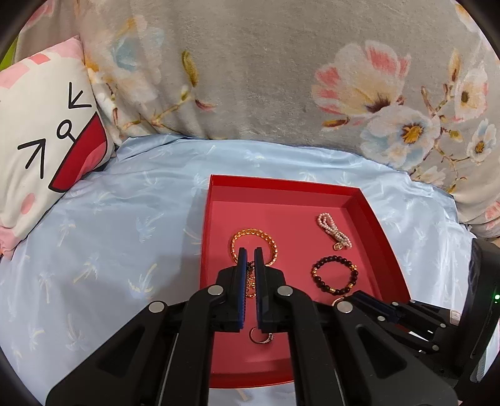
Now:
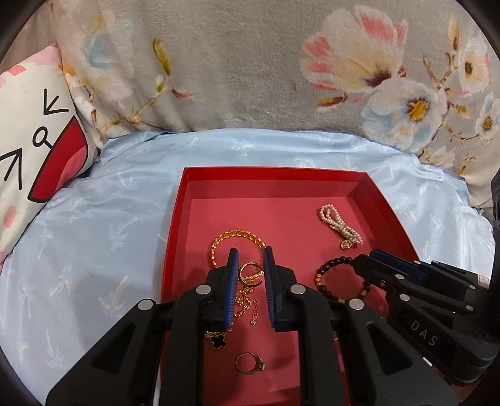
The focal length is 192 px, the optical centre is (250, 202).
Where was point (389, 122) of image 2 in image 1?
[385, 143]
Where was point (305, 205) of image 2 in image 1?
[306, 211]
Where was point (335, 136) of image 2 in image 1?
[335, 153]
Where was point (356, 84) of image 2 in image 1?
[358, 109]
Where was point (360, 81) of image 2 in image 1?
[362, 107]
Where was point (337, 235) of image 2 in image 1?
[331, 238]
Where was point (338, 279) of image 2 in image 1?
[330, 273]
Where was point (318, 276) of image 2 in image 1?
[314, 269]
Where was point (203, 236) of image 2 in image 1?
[224, 232]
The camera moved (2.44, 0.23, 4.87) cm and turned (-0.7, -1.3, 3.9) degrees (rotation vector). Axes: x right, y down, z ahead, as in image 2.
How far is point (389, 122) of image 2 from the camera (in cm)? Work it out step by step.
In image 1: (385, 143)
Lens distortion: too large to triangulate
Depth by eye ≈ 28.9 cm
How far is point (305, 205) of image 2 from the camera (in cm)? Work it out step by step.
In image 1: (306, 211)
Lens distortion: small
Corrected for the turn = (306, 211) rotated by (0.7, 1.3, -3.9) degrees = (311, 205)
Disparity in x = 311 − 305 = 6 px, too small to triangulate
Depth by eye ≈ 24.5 cm
